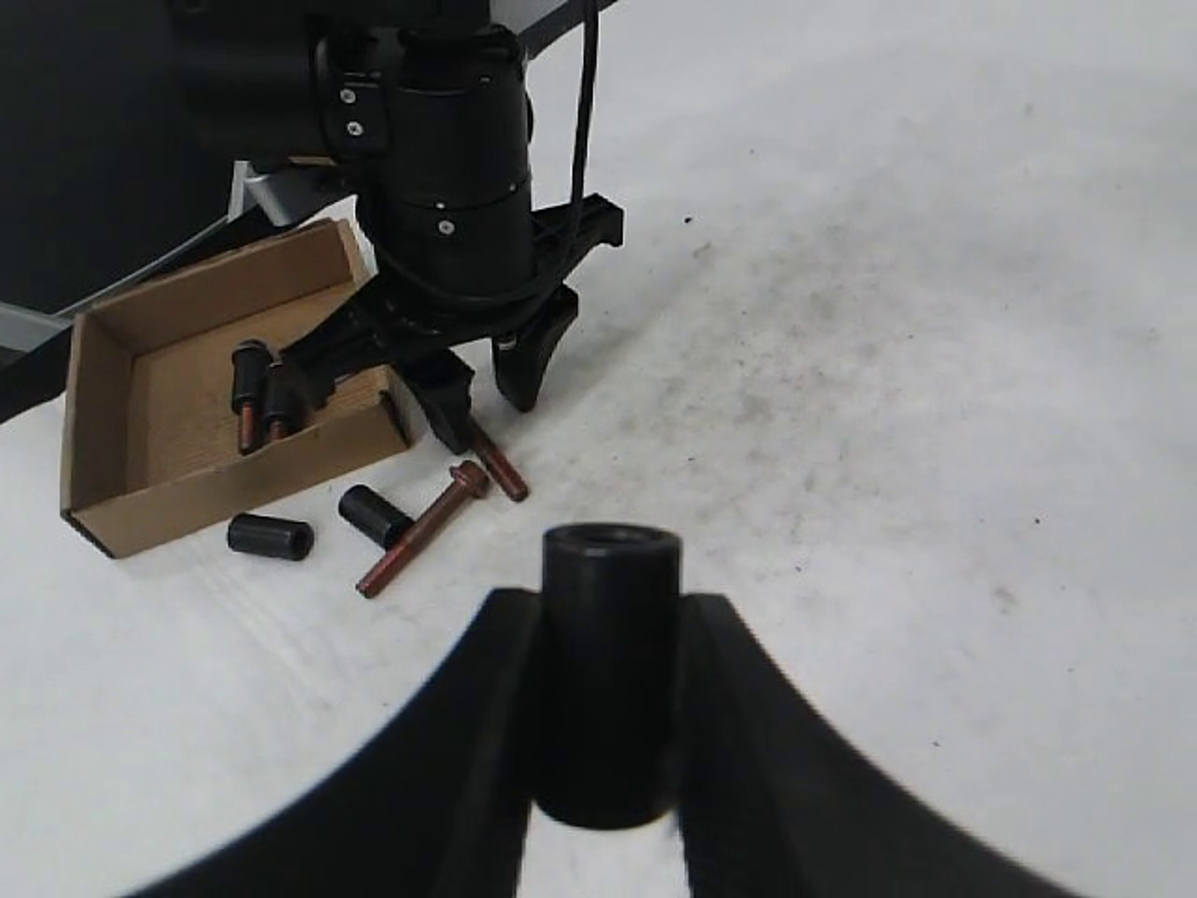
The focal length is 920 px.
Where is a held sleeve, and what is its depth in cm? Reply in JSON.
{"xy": [608, 695], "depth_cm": 10.8}
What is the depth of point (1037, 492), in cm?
37.0
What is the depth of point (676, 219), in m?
0.53
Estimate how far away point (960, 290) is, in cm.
45.1
